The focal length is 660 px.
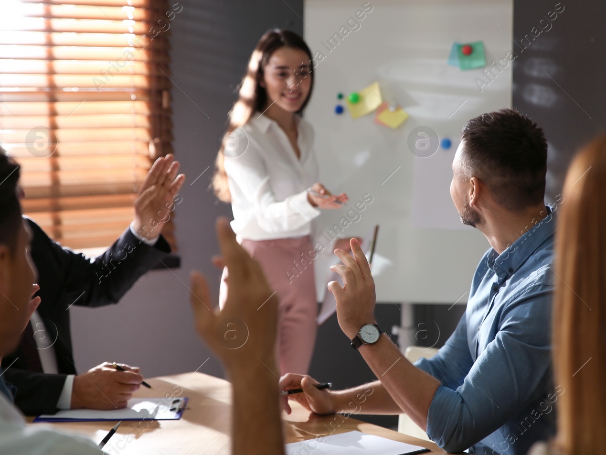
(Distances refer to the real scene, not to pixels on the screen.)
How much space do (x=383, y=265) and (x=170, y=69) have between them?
1.40 metres

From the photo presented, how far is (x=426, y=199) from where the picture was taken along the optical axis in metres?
2.91

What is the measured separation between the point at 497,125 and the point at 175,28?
81.7 inches

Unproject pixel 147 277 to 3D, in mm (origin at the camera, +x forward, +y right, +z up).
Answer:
(3195, -742, -239)

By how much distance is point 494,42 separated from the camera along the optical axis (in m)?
2.78

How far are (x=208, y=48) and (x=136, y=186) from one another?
0.76 metres

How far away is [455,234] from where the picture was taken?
113 inches

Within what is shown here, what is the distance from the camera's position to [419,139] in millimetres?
2901

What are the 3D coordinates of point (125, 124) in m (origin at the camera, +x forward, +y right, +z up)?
(3.16, -0.83, 0.48)

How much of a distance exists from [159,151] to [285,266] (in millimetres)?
944

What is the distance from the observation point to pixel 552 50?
2.94m

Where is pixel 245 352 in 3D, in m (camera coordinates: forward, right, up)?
(0.66, -0.06, -0.12)

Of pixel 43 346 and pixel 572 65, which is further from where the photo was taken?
pixel 572 65

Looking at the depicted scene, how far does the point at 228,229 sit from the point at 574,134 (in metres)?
2.65

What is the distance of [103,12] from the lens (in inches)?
121

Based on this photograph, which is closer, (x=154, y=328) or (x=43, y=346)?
(x=43, y=346)

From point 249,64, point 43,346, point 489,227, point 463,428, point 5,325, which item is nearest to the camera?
point 5,325

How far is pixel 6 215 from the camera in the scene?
830 millimetres

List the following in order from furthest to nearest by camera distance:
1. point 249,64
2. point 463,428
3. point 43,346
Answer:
point 249,64 → point 43,346 → point 463,428

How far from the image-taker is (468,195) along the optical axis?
5.43 ft

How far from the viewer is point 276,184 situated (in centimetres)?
281

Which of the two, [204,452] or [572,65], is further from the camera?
[572,65]

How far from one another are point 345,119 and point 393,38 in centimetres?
41
